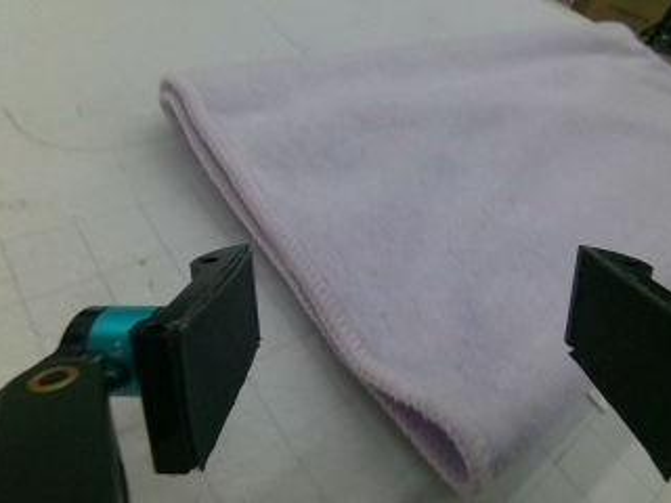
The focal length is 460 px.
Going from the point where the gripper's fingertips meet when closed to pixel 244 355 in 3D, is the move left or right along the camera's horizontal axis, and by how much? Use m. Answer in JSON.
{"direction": "left", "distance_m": 0.035}

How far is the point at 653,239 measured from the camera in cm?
19.3

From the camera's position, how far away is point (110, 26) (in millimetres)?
238

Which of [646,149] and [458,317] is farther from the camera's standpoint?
[646,149]

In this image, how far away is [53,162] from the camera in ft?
0.55

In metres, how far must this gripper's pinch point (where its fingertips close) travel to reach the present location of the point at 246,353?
0.04

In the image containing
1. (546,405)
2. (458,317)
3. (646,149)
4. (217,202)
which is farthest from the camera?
(646,149)

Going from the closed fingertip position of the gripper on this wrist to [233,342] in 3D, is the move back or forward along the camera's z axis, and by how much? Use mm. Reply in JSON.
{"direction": "back", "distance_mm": 29}

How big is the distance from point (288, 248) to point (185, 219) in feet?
0.14

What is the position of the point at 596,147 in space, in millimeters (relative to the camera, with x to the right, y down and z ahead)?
(140, -56, 234)

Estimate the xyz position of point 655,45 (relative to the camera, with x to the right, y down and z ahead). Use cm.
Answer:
(170.8, -110.5, 229.0)

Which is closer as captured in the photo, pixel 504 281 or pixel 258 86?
pixel 504 281

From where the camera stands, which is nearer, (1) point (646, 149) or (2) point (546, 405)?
(2) point (546, 405)

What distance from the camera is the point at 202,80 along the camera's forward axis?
182mm

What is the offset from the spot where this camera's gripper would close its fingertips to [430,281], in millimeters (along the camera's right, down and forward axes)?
(15, 3, 42)

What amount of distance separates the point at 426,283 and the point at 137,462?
9.7 centimetres

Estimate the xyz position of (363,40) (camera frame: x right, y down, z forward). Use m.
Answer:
(0.018, -0.134, 0.288)

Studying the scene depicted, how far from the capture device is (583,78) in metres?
0.28

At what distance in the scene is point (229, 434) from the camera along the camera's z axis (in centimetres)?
11.5

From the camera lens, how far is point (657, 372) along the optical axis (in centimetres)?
6.9

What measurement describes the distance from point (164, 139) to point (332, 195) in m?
0.07

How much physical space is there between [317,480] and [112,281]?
0.08 meters

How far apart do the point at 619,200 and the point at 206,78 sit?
0.19 m

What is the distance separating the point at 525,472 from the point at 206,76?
0.18 metres

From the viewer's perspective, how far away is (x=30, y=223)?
0.15 metres

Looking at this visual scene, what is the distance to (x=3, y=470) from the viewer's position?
0.05m

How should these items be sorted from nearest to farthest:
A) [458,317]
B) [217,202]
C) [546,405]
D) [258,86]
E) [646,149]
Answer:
[546,405] → [458,317] → [217,202] → [258,86] → [646,149]
